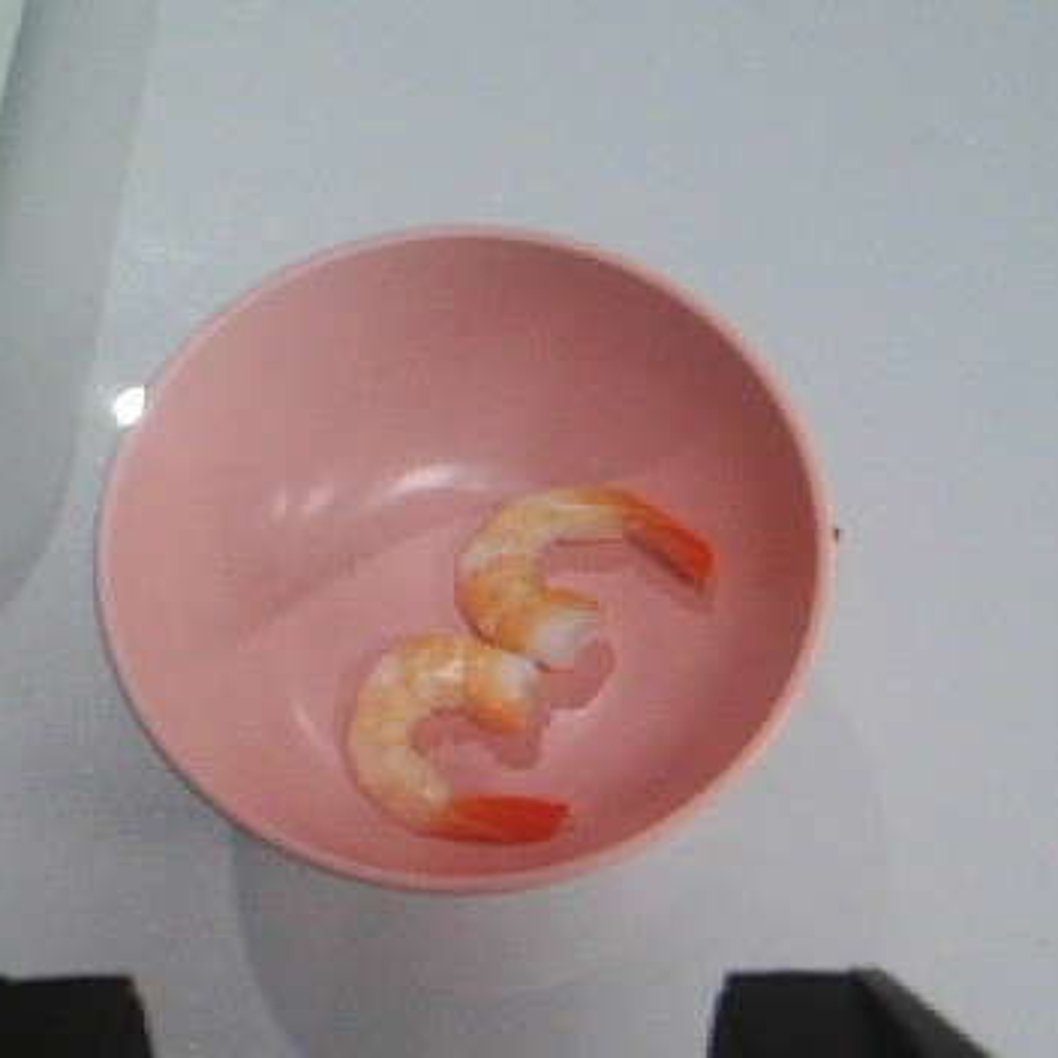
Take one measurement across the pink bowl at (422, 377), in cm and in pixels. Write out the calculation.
Actual size ≈ 13.4 cm
Opposite edges: (97, 560), (825, 560)
Apparent size = 825 - 97 = 728 px
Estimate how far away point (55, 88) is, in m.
0.397
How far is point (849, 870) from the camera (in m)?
0.311
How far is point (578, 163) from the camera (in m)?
0.383
